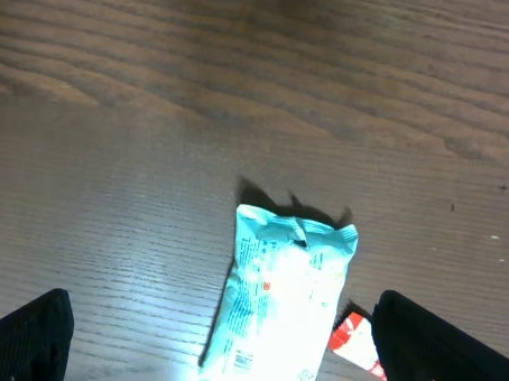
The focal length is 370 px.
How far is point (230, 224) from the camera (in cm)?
25.6
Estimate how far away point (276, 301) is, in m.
0.236
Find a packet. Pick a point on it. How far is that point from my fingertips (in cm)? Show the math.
Where the fingertips would meet: at (216, 310), depth ≈ 9.5 cm
Packet: at (293, 252), depth ≈ 23.1 cm
Forward = object depth - fingertip depth = 23.1 - 9.5 = 13.6 cm
Right of the fingertips ≈ 4.7 cm
Down from the fingertips ≈ 1.1 cm
Total distance = √(forward² + right² + down²) = √(13.6² + 4.7² + 1.1²) = 14.4 cm
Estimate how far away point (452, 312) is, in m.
0.264
